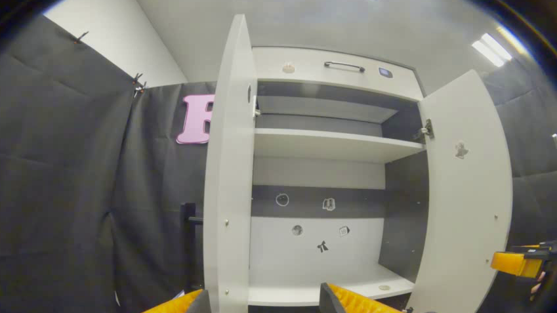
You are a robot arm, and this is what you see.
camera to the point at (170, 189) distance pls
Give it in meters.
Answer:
0.782 meters
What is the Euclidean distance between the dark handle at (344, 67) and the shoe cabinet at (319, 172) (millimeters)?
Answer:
382 millimeters
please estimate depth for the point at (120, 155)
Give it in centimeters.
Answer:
80.3 centimeters
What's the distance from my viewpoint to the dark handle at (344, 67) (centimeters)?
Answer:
53.4 centimeters
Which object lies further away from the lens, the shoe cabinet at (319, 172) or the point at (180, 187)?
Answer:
The point at (180, 187)
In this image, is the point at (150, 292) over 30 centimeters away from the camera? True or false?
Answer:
True
